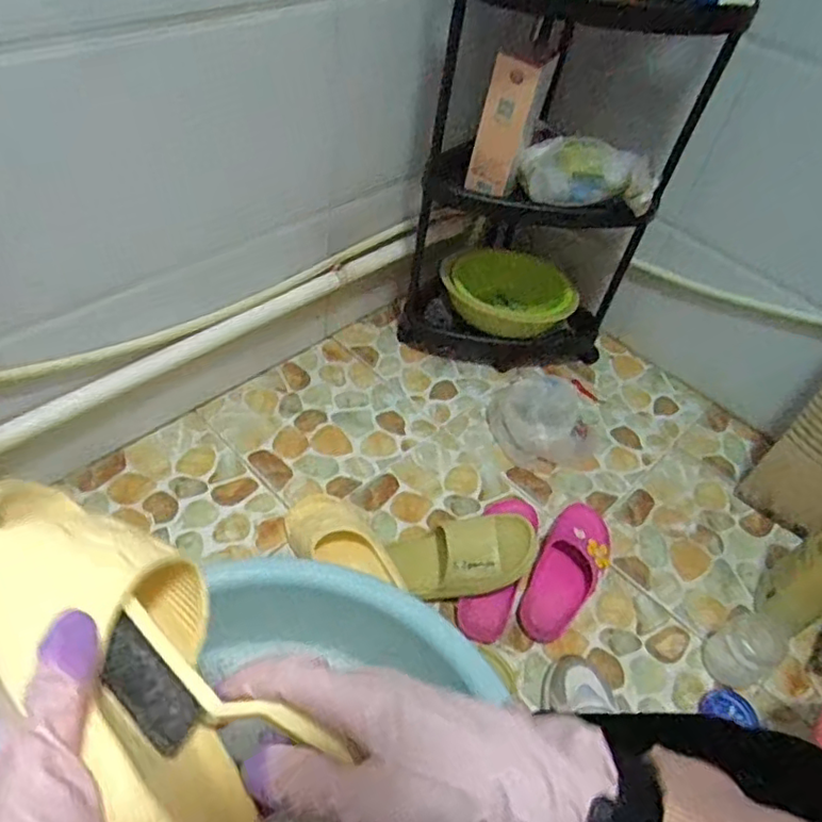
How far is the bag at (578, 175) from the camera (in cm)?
97.0
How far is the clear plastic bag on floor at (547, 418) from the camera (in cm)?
114.9
